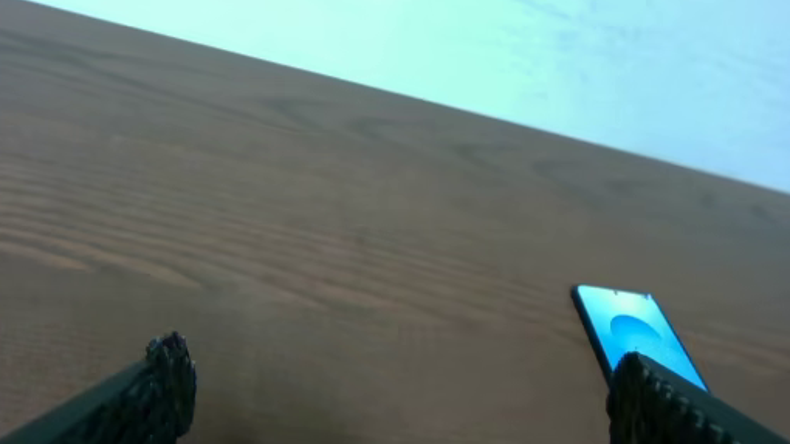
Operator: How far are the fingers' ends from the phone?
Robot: 0.328m
